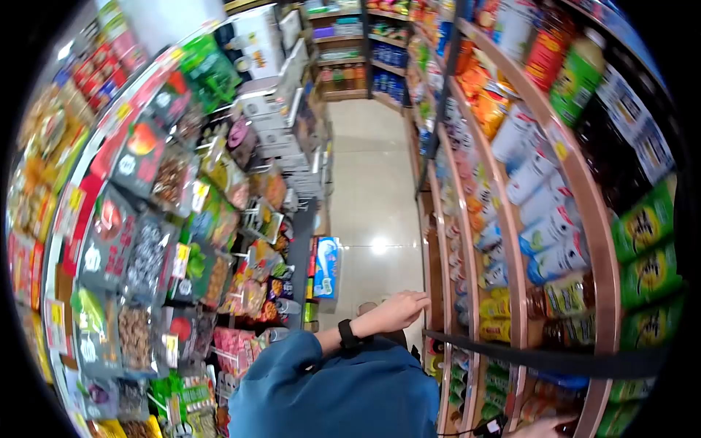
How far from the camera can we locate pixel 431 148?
1034 millimetres

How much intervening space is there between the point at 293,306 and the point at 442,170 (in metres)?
0.98

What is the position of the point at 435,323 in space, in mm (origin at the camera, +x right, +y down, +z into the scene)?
(446, 517, 1022)

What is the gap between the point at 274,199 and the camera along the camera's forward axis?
979 mm

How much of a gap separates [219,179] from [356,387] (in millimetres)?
567

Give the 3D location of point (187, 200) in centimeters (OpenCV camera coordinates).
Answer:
(-35.0, -5.0, 39.3)

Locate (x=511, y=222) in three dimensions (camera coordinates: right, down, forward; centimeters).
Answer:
(36.3, -0.2, 40.8)

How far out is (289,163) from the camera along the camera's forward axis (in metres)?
1.00

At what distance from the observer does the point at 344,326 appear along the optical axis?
378 millimetres

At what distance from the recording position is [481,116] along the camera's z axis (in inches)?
19.12

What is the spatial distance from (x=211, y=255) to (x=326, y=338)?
38.5 centimetres

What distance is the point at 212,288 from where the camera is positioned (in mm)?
516

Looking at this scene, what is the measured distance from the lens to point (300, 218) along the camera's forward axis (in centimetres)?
129.9

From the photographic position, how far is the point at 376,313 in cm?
37.8

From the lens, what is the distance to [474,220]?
2.154 ft
